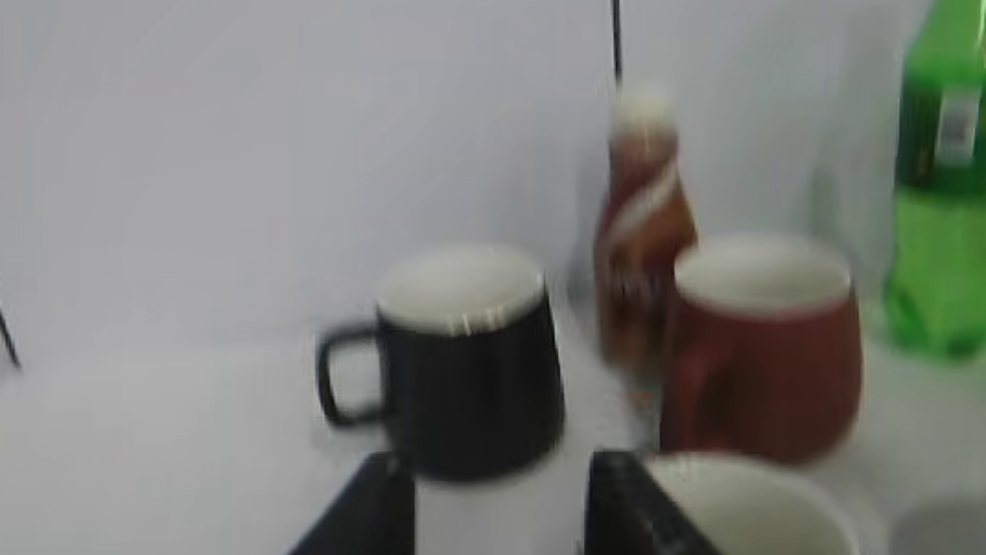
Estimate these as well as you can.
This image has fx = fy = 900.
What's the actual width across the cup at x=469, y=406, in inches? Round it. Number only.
4
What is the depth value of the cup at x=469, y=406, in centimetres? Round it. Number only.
40
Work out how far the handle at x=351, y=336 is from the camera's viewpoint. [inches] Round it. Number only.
16
